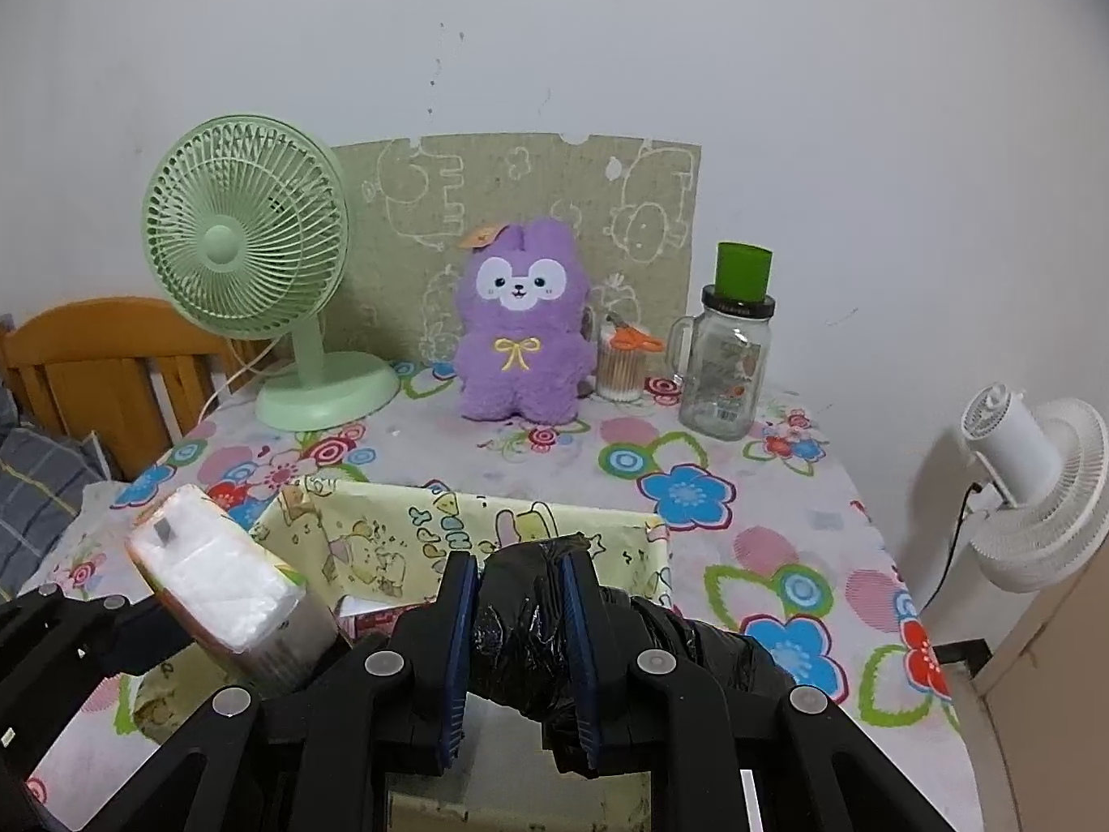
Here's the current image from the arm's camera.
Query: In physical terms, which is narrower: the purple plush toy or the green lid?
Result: green lid
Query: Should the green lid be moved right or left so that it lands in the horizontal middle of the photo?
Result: left
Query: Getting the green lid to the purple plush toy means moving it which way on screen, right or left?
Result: left
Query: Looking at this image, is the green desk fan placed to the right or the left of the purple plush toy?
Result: left
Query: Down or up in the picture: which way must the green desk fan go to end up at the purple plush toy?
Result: down
